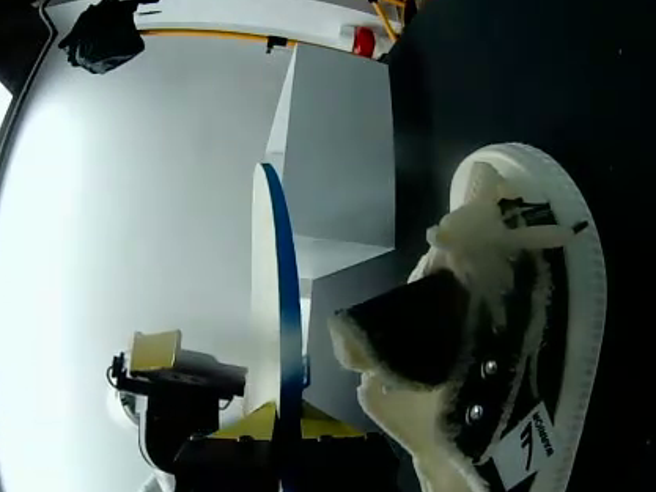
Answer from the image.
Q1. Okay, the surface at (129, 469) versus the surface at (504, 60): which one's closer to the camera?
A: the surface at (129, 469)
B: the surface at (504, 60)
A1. B: the surface at (504, 60)

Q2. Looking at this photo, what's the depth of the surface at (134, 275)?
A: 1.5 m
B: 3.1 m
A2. A: 1.5 m

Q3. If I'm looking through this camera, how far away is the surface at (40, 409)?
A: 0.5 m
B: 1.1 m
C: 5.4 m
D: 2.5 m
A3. B: 1.1 m

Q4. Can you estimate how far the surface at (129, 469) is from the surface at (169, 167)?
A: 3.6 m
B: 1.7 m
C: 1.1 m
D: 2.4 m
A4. B: 1.7 m

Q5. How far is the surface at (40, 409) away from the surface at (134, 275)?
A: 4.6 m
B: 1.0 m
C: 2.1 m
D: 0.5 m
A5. B: 1.0 m

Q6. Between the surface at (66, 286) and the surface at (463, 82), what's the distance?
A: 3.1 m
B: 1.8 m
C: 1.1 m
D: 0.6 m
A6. B: 1.8 m

